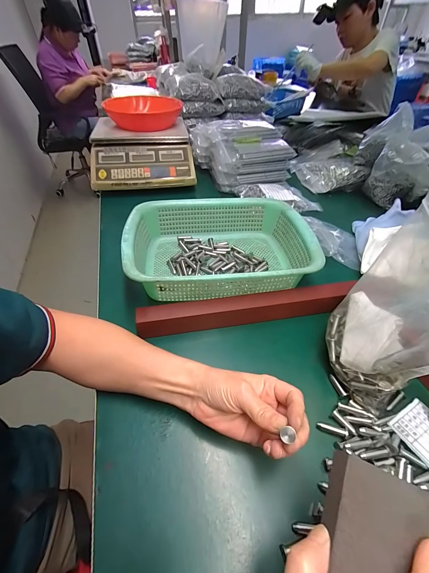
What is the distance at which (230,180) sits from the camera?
0.65 metres

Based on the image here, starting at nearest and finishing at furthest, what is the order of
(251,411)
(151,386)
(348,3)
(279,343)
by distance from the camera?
(251,411) → (151,386) → (279,343) → (348,3)

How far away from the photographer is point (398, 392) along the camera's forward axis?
0.30 metres

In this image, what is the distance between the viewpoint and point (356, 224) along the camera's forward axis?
1.812 feet

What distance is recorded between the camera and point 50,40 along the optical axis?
1.41 metres

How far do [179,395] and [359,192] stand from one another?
0.70m

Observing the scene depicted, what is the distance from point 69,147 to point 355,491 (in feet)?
7.87

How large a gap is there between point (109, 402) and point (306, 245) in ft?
1.16

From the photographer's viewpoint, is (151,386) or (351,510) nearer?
(351,510)

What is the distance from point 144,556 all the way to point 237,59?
1.89 meters

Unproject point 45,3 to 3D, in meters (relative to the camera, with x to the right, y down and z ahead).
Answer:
(-0.871, -1.456, 1.310)

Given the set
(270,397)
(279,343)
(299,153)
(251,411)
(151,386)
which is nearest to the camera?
(251,411)

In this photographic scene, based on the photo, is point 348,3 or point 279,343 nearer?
point 279,343

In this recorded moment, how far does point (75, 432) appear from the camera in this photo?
0.45 metres

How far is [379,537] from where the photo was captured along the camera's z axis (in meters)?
0.15

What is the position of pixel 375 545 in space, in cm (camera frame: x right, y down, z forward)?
(9.4, 15.1, 14.9)

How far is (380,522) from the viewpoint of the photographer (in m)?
0.15

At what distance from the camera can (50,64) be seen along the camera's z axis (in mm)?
1465

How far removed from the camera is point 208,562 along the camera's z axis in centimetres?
20.8

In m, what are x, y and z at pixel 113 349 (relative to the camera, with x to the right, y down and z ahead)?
(-0.114, 0.071, 0.288)

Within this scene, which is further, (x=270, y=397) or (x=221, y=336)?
(x=221, y=336)

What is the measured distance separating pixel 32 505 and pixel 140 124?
2.470ft

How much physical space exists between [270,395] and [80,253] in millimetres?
1966
